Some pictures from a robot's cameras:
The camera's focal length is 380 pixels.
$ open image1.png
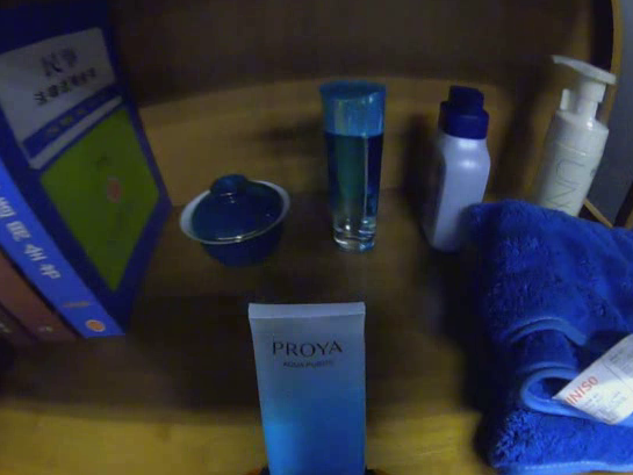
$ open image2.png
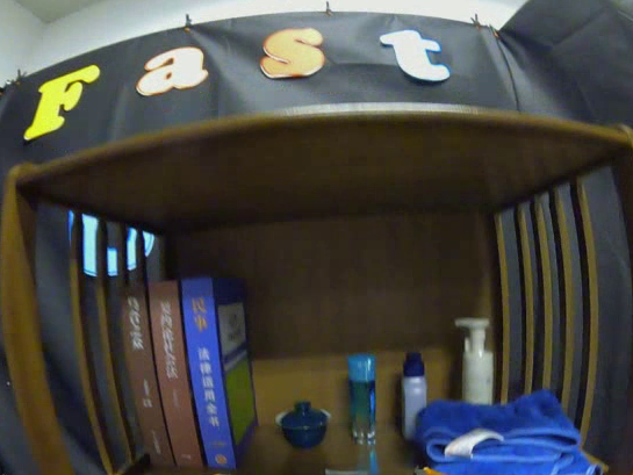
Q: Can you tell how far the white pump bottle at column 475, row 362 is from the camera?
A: 456 mm
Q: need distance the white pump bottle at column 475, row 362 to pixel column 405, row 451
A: 166 mm
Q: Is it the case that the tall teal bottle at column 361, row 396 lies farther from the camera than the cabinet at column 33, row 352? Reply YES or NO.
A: YES
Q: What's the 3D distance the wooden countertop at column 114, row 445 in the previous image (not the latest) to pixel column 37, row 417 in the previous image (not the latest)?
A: 73 mm
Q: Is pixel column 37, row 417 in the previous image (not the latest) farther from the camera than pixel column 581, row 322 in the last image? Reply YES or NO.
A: NO
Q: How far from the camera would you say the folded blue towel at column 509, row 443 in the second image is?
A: 272 mm
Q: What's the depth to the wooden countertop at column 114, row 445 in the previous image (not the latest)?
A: 162 mm
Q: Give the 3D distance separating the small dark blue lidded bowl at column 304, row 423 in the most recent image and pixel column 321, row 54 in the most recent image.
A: 1169 mm
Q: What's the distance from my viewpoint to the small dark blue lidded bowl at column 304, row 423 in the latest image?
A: 426 mm
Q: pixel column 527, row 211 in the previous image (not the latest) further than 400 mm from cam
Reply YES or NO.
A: NO
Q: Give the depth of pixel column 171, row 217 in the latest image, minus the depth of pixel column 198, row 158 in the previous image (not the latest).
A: 162 mm
